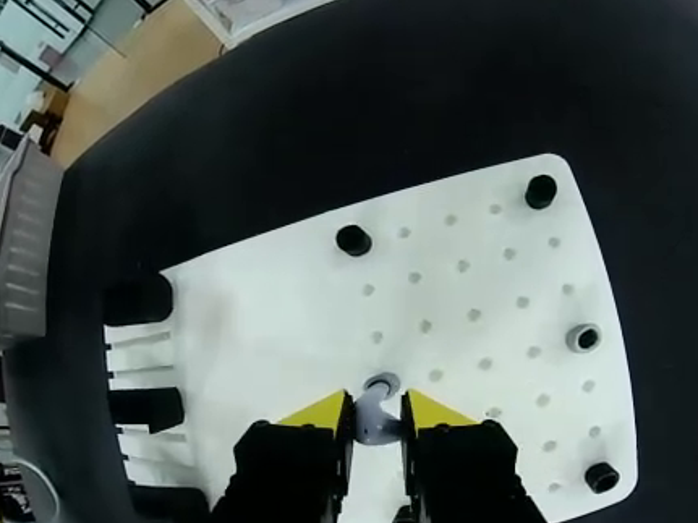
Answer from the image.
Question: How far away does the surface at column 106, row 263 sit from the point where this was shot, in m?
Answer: 0.230 metres

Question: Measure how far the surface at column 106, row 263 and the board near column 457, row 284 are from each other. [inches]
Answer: 10.3 inches

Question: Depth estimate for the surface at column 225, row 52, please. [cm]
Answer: 23.6 centimetres

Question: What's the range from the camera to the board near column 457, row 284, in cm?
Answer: 12.9 centimetres

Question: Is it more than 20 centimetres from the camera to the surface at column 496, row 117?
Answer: no

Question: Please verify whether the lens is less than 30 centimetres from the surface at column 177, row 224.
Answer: yes

